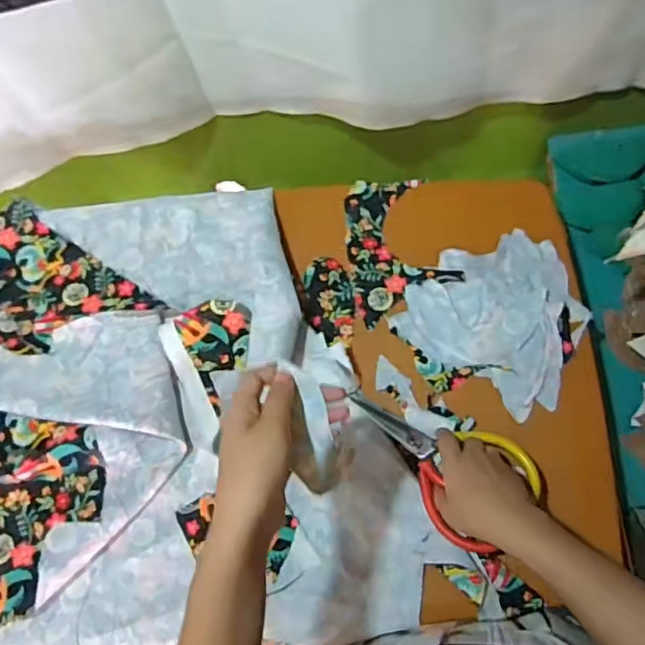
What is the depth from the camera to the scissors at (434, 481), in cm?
58.5
